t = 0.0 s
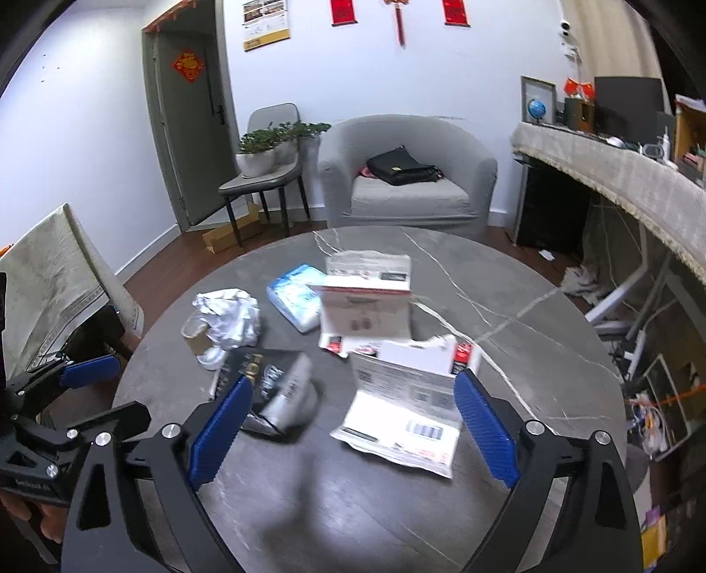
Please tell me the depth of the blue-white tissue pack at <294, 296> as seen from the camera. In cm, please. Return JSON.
{"estimate_cm": 24.8}
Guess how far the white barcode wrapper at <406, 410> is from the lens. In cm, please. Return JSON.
{"estimate_cm": 16.4}
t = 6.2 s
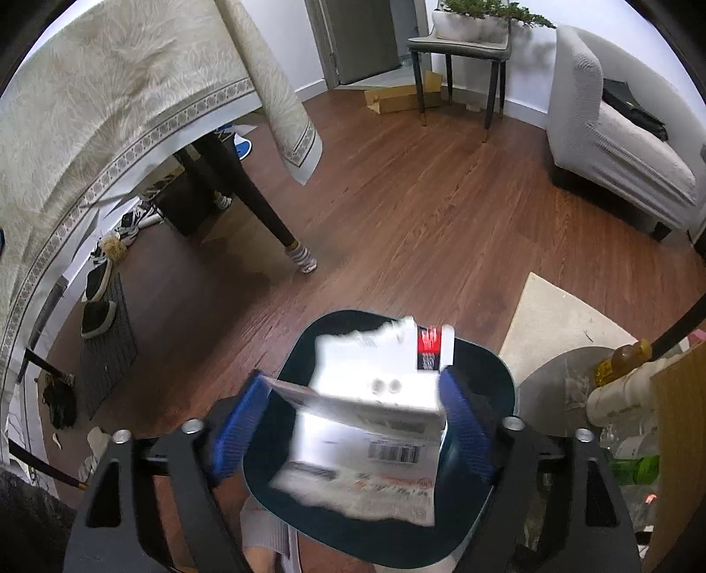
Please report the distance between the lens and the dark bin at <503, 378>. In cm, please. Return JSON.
{"estimate_cm": 21.6}
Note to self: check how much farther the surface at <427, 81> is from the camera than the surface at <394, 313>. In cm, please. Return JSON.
{"estimate_cm": 51.0}
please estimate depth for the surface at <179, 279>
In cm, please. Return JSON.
{"estimate_cm": 77.8}
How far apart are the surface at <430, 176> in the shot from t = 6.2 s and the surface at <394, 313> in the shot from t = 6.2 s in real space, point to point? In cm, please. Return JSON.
{"estimate_cm": 52.9}
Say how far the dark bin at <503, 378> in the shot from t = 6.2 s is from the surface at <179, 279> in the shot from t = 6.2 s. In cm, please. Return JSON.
{"estimate_cm": 92.3}
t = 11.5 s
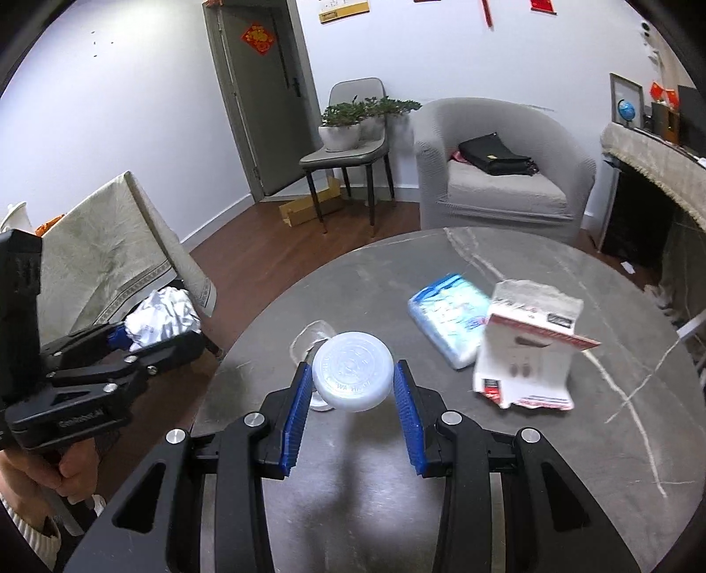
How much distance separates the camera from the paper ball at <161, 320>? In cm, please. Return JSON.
{"estimate_cm": 13.8}
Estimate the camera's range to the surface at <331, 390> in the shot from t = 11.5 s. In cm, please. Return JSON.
{"estimate_cm": 11.6}
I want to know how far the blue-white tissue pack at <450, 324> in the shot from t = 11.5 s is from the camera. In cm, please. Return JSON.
{"estimate_cm": 18.9}
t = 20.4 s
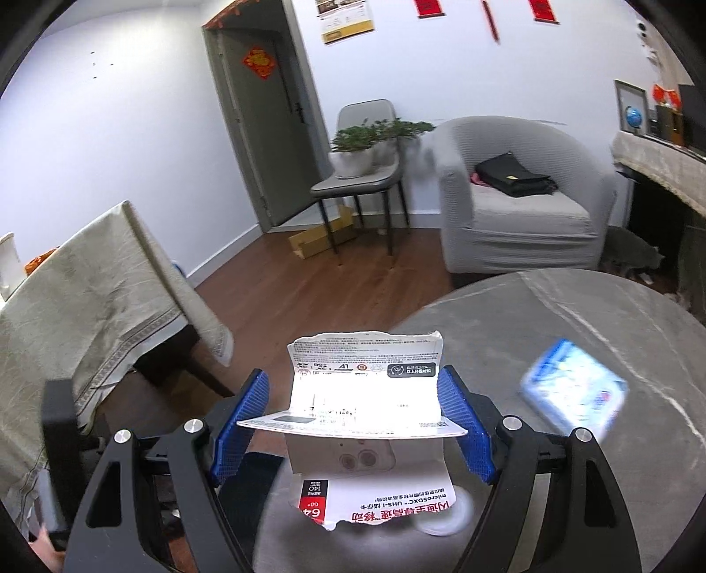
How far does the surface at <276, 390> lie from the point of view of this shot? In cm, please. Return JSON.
{"estimate_cm": 86.2}
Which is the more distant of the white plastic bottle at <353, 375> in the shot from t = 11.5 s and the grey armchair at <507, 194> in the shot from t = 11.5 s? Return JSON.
{"estimate": "grey armchair"}
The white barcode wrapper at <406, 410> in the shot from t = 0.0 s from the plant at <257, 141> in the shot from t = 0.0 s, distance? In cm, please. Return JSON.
{"estimate_cm": 134.5}
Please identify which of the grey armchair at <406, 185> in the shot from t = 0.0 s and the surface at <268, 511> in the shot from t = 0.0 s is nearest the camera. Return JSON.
{"estimate": "surface at <268, 511> in the shot from t = 0.0 s"}
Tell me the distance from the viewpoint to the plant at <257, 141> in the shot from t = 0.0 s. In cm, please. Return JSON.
{"estimate_cm": 110.0}
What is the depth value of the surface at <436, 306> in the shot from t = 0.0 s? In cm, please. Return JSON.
{"estimate_cm": 24.8}
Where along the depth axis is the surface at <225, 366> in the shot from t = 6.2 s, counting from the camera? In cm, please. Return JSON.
{"estimate_cm": 58.3}
